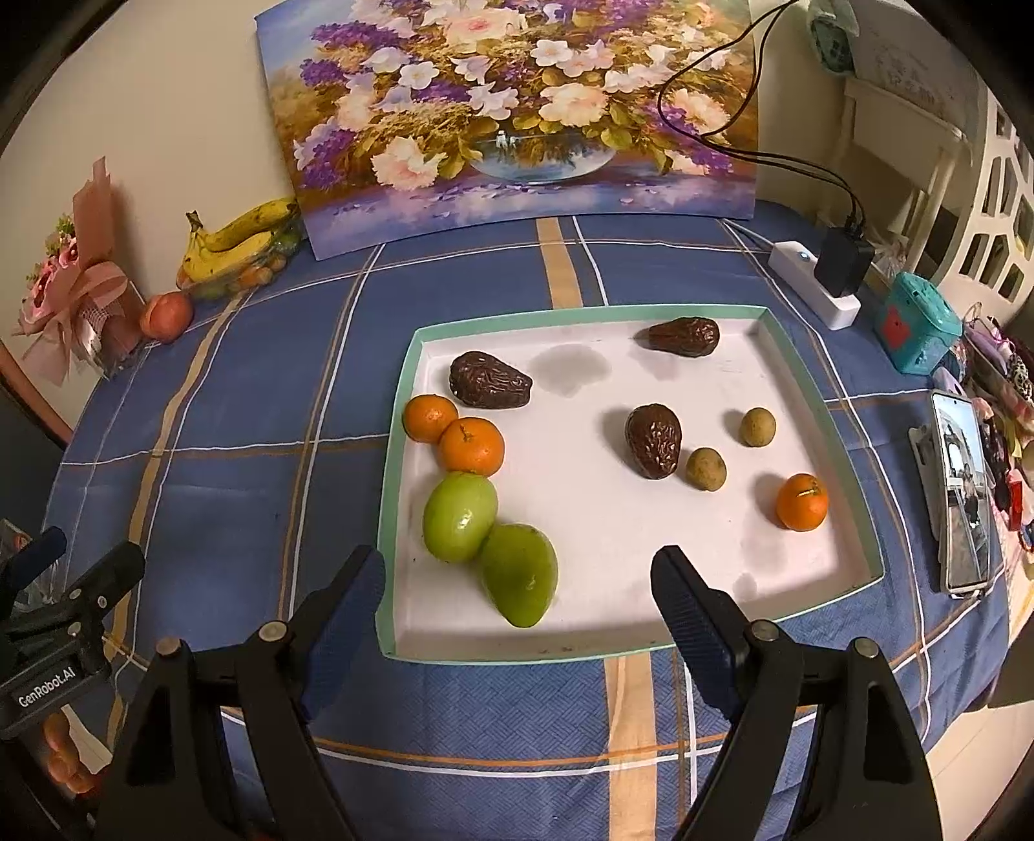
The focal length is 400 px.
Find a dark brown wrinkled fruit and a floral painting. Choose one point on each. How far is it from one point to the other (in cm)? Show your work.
Dark brown wrinkled fruit: pixel (483, 381), depth ≈ 25.2 cm
Floral painting: pixel (418, 115), depth ≈ 31.8 cm
Offset across the image ≈ 33.6 cm
Depth offset = 31.8 - 25.2 = 6.6 cm
Total distance = √(offset across the image² + depth offset²) = √(33.6² + 6.6²) = 34.2 cm
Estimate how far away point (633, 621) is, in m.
0.190
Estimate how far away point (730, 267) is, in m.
0.343
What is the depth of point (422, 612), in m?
0.205
